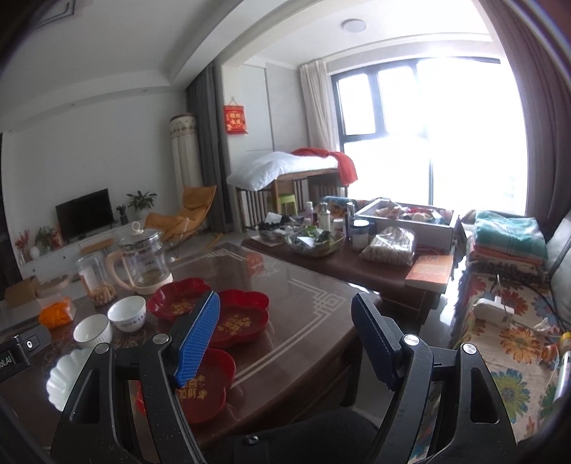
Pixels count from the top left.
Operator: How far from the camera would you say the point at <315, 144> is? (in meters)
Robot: I'd say 3.243 m.
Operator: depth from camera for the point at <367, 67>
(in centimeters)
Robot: About 231.8 cm from the camera.
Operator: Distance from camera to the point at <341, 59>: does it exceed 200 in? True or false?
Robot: false
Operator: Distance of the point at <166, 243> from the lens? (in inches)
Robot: 78.3 in.
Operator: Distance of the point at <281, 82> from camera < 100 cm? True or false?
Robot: false
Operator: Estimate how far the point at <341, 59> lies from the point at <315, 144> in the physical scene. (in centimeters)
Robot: 149.0 cm or so.
